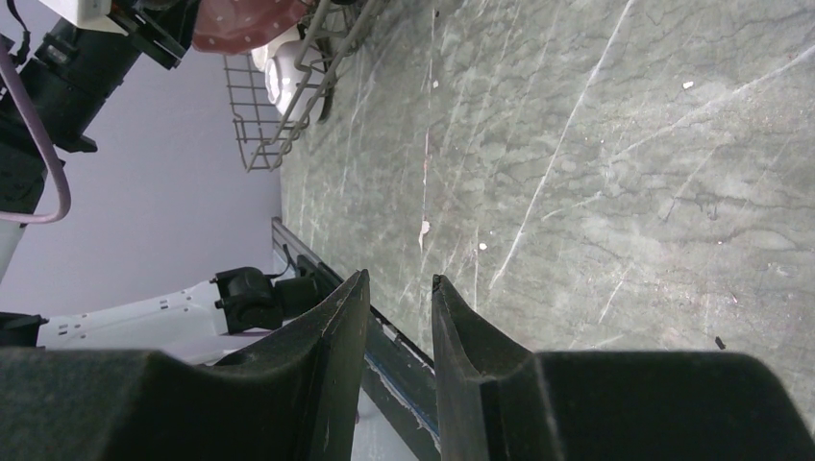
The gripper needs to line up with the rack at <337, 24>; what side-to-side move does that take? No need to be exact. Left: 9 cm
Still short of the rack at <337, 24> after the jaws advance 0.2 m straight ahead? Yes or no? Yes
